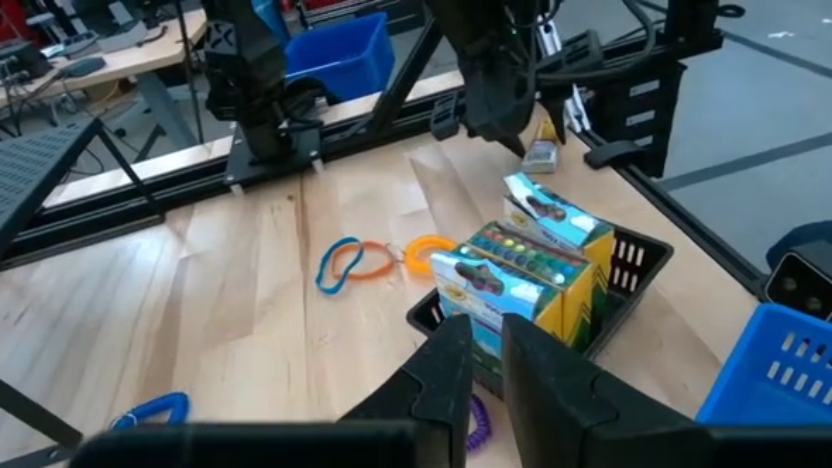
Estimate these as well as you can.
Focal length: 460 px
(1) If an object at the centre and the box seen at (545, 217) were listed from right to left, would the box seen at (545, 217) be listed after or before the centre object?
Solution: Before.
(2) Mirror this picture across its vertical midline: is the box seen at (545, 217) now left or right of centre?
Solution: Left.
